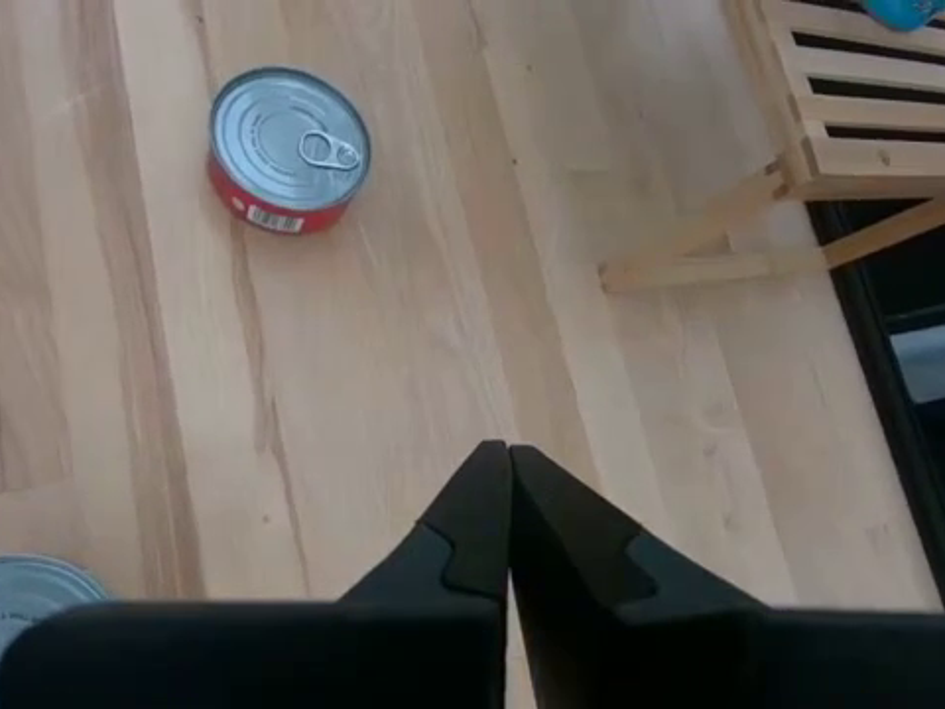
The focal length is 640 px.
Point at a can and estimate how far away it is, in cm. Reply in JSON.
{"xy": [290, 144], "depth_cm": 34.1}
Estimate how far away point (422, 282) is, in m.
0.387
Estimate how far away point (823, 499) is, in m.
0.484
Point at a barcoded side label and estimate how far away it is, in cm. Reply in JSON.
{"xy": [268, 219], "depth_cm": 34.0}
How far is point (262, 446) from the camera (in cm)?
32.5
